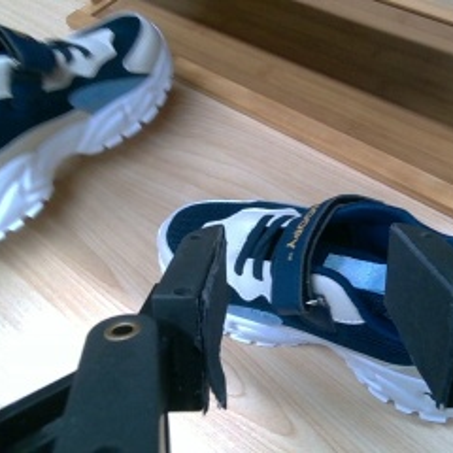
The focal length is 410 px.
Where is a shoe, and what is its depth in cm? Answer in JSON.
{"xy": [16, 102], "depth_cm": 24.7}
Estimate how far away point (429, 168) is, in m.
0.323
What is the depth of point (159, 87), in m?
0.321
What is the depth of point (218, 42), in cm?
42.3
